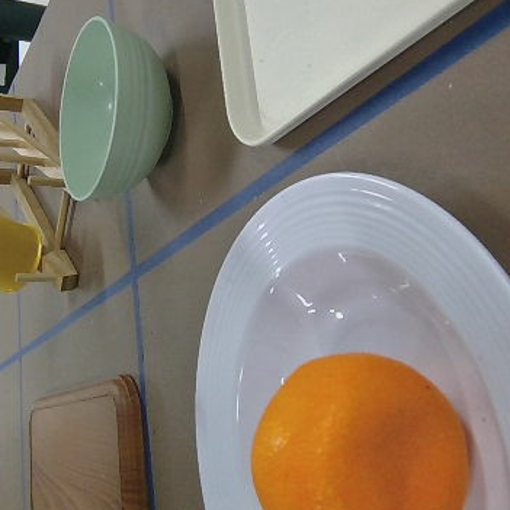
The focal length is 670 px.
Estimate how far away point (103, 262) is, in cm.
60.5
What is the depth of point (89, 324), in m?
0.63
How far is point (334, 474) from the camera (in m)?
0.21
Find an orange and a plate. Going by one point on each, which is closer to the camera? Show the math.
Orange: at (359, 451), depth: about 21.7 cm
Plate: at (349, 262), depth: about 26.6 cm
Comparison: 21.7 < 26.6
Closer to the camera: orange
